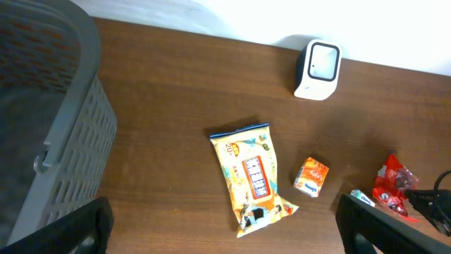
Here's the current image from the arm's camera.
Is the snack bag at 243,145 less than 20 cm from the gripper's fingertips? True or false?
False
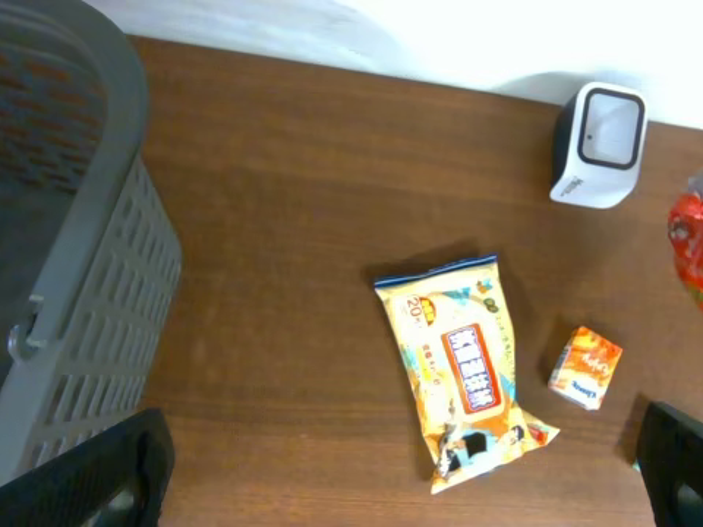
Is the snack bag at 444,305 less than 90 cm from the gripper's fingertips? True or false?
True
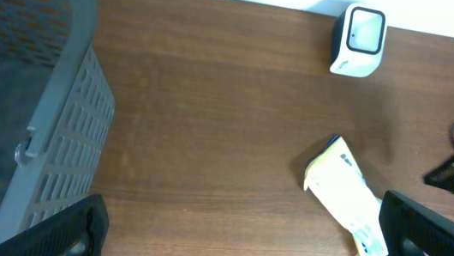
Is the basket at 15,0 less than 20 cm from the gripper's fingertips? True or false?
False
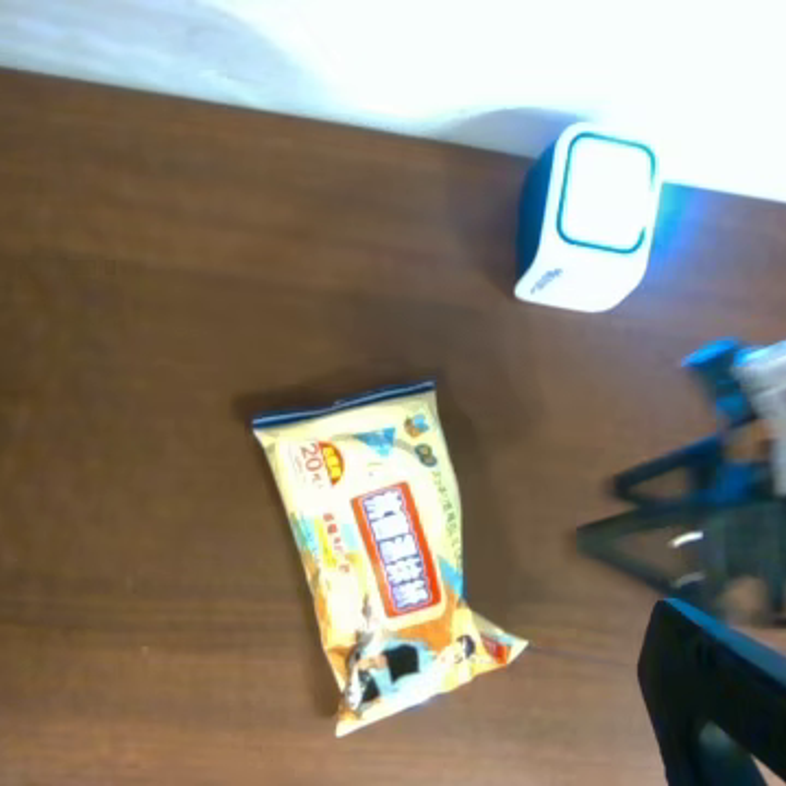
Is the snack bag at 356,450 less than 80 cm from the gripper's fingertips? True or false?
True
